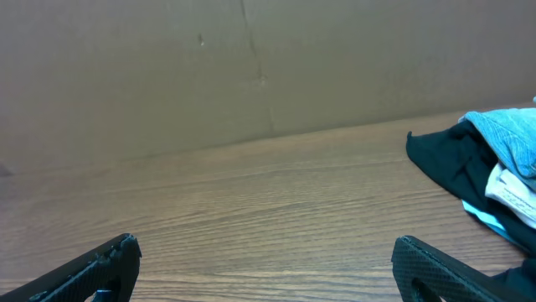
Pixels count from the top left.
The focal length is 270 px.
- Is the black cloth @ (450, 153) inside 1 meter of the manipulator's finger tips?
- Yes
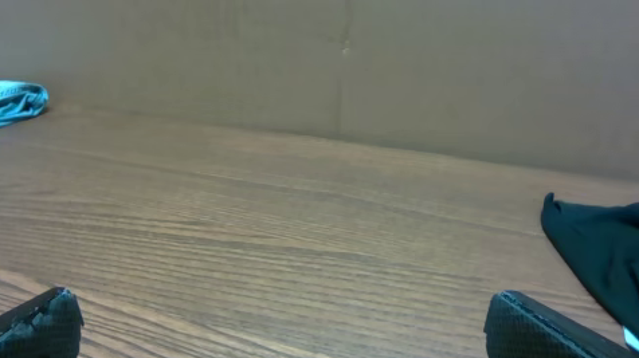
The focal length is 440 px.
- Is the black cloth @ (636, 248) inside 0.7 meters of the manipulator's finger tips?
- Yes
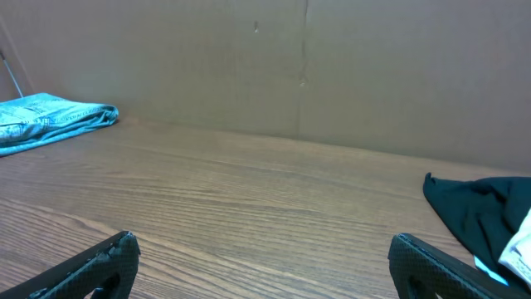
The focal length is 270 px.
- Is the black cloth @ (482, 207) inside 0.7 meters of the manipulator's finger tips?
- Yes
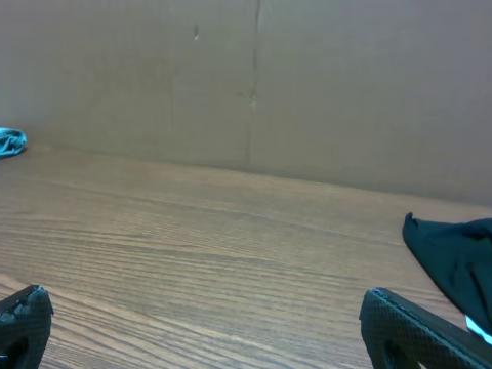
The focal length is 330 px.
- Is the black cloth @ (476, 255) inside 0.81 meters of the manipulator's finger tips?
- Yes
